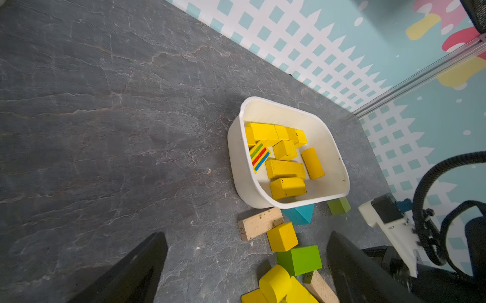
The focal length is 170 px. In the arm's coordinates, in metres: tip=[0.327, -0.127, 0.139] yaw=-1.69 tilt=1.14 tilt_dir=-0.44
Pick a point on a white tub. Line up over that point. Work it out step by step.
White tub: pixel (238, 162)
Spot straight below the gripper: (179, 252)
Gap right in the picture ≈ 0.050 m
Gap up in the picture ≈ 0.102 m
Picture right, in the arm's axes = (cos(yaw), sin(yaw)) = (cos(-1.69), sin(-1.69)) = (-0.119, -0.993)
Picture up, in the arm's axes = (-sin(yaw), cos(yaw)) = (0.993, -0.119)
Move = gap right × picture right + gap up × picture up = 0.050 × (-0.119, -0.993) + 0.102 × (0.993, -0.119) = (0.095, -0.062) m
Target = tip + move = (0.327, -0.127) + (0.095, -0.062) = (0.422, -0.189) m
Length of the move = √(0.095² + (-0.062)²) = 0.113 m
Lined up already (within 0.02 m)? 0.113 ≥ 0.02, so no
